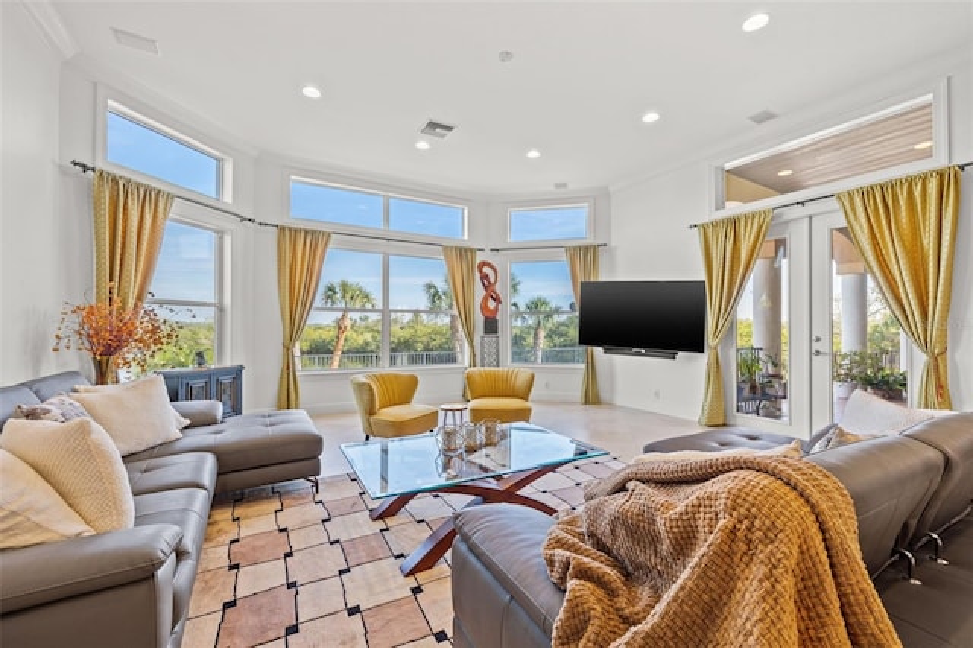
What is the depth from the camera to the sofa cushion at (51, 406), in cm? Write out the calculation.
Opposite edges: (14, 417), (78, 403)
True size parallel to the image plane ≈ 30.2 cm
Size in pixels = sqrt((78 - 14)^2 + (417 - 403)^2) = 66 px
Focal length ≈ 420 px
Depth = focal length * true size / size in pixels = 420 * 30.2 / 66 = 192.2 cm
